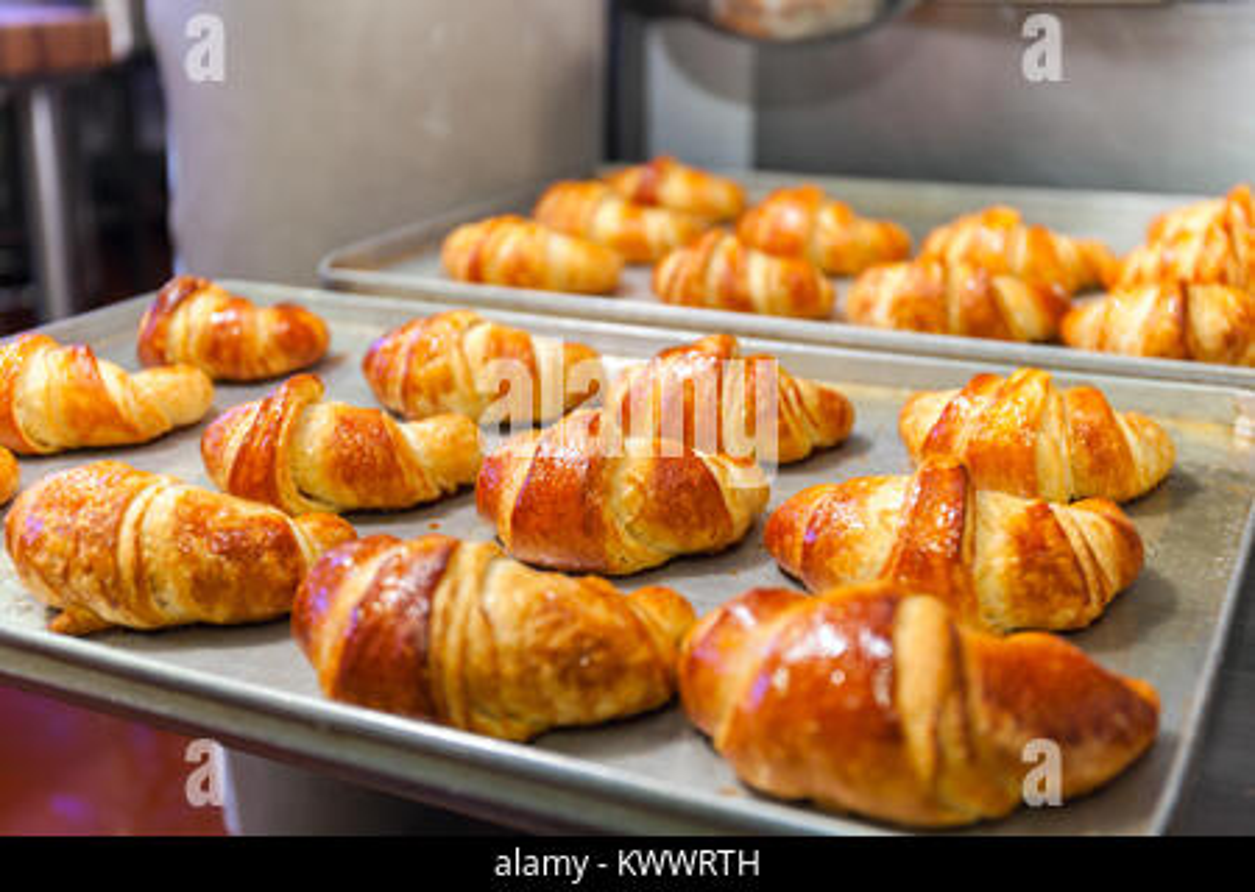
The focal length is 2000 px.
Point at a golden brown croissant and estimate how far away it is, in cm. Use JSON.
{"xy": [904, 706], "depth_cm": 54.3}
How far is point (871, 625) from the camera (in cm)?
55.0
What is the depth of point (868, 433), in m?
0.732
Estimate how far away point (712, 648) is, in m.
0.571
